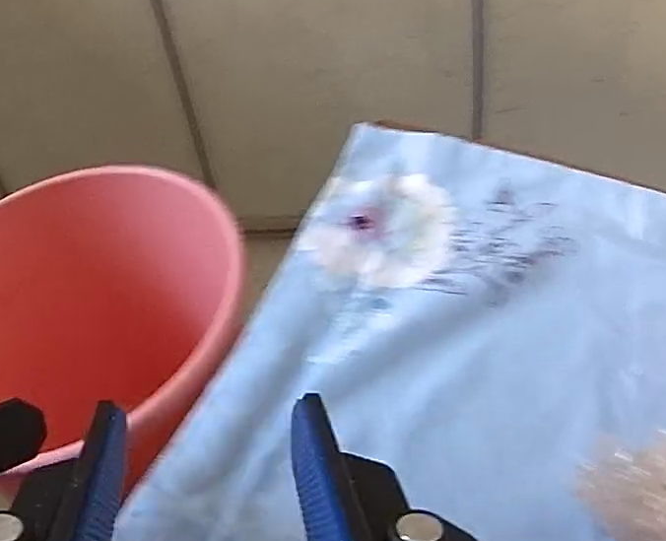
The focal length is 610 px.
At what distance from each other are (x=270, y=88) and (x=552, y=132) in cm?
39.7

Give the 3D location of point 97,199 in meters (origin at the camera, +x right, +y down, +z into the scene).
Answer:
(-0.157, -0.048, 0.384)

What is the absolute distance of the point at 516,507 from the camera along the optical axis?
0.220 m

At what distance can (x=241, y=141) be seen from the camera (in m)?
0.846

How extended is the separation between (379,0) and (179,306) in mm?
463

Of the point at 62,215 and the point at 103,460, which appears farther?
the point at 62,215

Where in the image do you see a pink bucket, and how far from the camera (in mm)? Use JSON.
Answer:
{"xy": [63, 300], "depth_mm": 417}

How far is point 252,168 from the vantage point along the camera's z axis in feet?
2.886

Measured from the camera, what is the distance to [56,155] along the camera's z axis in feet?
2.854

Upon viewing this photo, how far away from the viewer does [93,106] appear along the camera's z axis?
80.5 cm

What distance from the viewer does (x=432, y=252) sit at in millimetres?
311

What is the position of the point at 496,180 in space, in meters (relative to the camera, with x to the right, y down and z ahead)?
(0.094, -0.050, 0.336)

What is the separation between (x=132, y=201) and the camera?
14.99 inches

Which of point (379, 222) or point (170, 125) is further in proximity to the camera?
point (170, 125)

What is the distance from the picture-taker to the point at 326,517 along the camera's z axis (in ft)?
0.303

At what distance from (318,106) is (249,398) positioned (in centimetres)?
60.8

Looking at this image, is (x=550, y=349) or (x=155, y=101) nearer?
(x=550, y=349)

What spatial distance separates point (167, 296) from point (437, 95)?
49.9 cm
